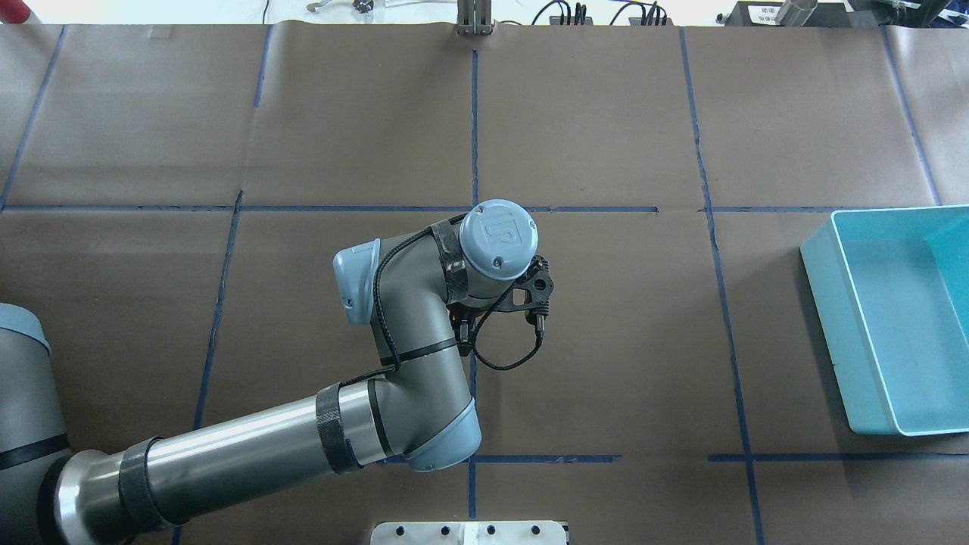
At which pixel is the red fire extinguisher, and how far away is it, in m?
(11, 11), 1.141 m
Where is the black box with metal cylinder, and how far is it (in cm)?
(763, 13), 109.7 cm
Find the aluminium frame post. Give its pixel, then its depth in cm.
(473, 17), 99.2 cm
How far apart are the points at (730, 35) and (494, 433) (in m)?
0.880
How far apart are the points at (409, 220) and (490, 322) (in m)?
0.223
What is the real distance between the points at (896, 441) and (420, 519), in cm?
69.2
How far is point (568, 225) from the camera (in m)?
0.891
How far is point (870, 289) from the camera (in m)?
0.843
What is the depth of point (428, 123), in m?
0.959
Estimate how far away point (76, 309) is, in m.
0.826
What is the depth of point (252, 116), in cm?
96.2
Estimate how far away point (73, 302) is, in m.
0.829
